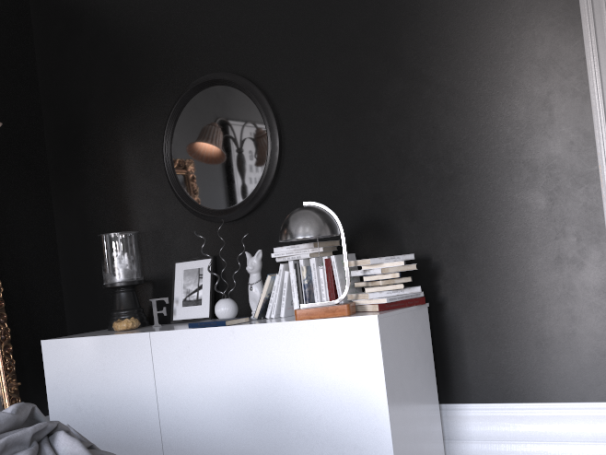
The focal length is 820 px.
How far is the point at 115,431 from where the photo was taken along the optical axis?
480 centimetres

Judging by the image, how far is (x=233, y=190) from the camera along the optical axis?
5.06 metres

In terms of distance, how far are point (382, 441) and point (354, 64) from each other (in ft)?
6.83

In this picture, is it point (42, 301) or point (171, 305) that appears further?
point (42, 301)

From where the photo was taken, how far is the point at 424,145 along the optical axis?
14.4 ft

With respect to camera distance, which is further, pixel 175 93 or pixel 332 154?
pixel 175 93

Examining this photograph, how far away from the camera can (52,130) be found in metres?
6.00

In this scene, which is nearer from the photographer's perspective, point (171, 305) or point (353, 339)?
point (353, 339)

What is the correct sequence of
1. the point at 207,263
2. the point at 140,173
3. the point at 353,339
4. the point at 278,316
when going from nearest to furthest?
the point at 353,339, the point at 278,316, the point at 207,263, the point at 140,173

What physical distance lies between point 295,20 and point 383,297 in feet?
5.81

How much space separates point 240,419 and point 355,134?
1685mm

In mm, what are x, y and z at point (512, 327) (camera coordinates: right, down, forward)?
(1074, 512, 4121)

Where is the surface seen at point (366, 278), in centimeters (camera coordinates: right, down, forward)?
(32, 26, 412)

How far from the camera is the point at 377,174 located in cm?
454

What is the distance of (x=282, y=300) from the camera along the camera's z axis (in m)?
4.50

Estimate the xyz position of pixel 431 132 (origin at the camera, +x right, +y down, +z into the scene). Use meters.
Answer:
(0.69, -0.51, 4.35)

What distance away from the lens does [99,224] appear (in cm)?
576

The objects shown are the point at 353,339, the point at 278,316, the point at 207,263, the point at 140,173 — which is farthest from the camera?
the point at 140,173

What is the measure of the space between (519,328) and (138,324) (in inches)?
92.6

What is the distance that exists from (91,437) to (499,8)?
3361 millimetres

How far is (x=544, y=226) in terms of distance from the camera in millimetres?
4018

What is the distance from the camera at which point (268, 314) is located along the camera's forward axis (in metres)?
4.56

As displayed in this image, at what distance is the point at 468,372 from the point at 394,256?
75 centimetres
